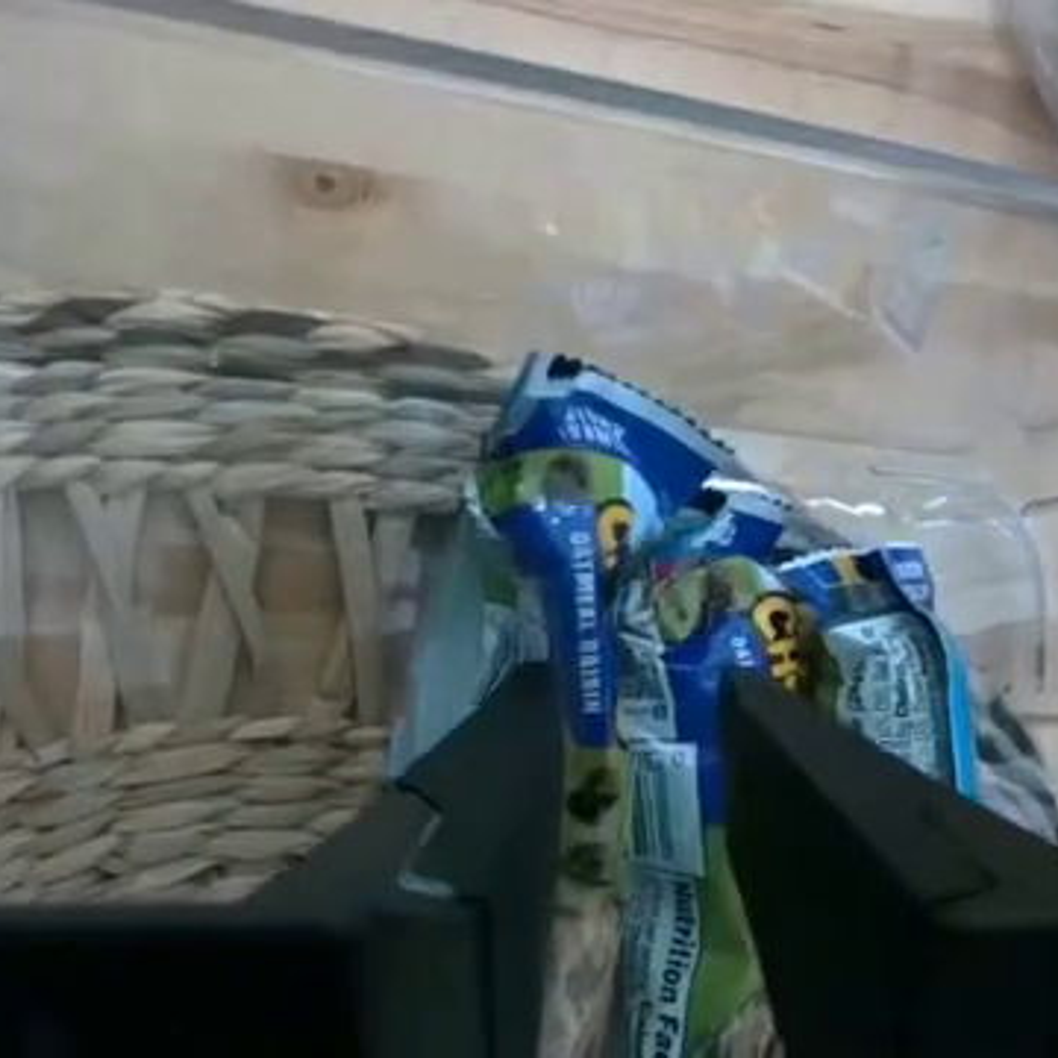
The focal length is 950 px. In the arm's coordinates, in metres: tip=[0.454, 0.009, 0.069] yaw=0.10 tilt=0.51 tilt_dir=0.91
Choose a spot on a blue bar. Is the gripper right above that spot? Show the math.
Blue bar: at (601, 559)
Going straight down, the gripper lands at: (614, 693)
Gap right in the image: about 0.000 m
Gap up in the image: about 0.016 m
Image right, in the arm's axes = (cos(yaw), sin(yaw)) = (cos(0.10), sin(0.10)) = (0.995, 0.100)
Image up, in the arm's axes = (-sin(yaw), cos(yaw)) = (-0.100, 0.995)
Move = gap right * image right + gap up * image up = 0.000 * (0.995, 0.100) + 0.016 * (-0.100, 0.995) = (-0.002, 0.016) m
Goal = tip + move = (0.454, 0.009) + (-0.002, 0.016) = (0.452, 0.025) m
Distance to move = sqrt((-0.002)^2 + 0.016^2) = 0.016 m
Lined up (within 0.02 m)? 0.016 < 0.02, so yes
